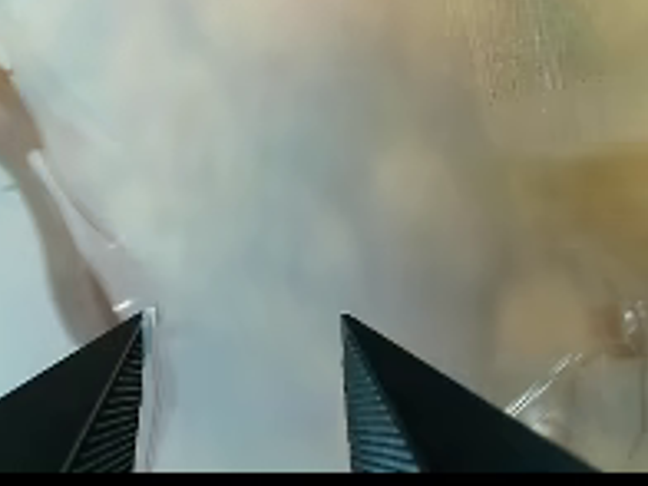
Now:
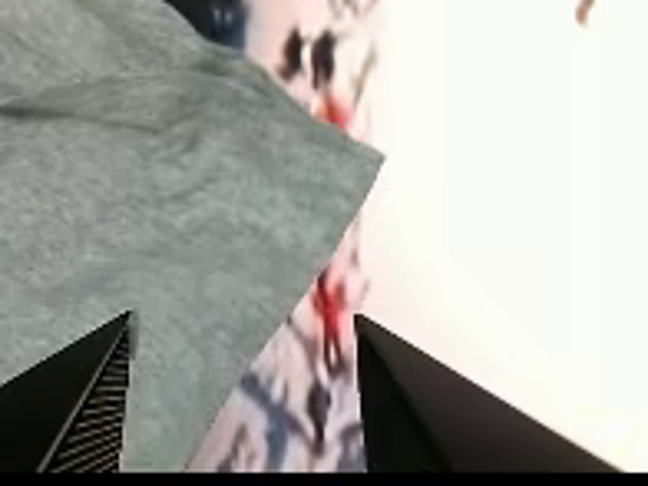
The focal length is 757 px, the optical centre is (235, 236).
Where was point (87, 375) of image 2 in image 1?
on the gripper
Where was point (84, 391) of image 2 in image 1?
on the gripper
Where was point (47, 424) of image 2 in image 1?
on the gripper
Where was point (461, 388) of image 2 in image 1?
on the gripper
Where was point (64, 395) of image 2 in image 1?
on the gripper
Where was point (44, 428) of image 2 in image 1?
on the gripper
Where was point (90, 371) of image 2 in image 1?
on the gripper
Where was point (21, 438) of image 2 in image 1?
on the gripper
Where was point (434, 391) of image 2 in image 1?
on the gripper
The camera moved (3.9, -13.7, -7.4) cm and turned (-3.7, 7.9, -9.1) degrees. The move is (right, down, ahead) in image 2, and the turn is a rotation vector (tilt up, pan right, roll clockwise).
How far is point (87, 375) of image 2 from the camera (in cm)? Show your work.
In image 1: it moves with the camera, so can't triangulate
Depth ≈ 13.1 cm
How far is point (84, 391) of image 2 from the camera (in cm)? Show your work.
In image 1: it moves with the camera, so can't triangulate
Depth ≈ 12.7 cm
